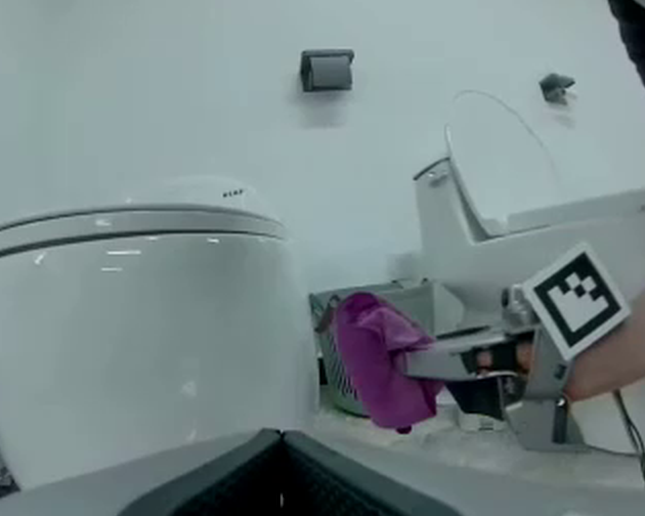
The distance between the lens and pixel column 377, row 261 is 103 centimetres.
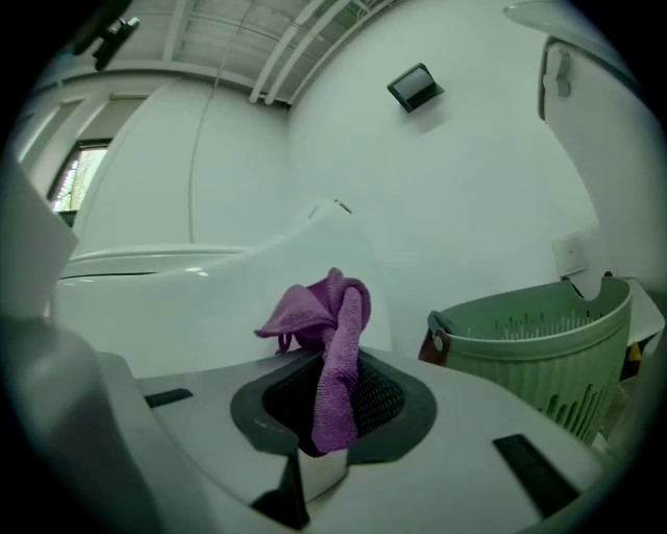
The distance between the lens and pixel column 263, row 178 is 112 centimetres.
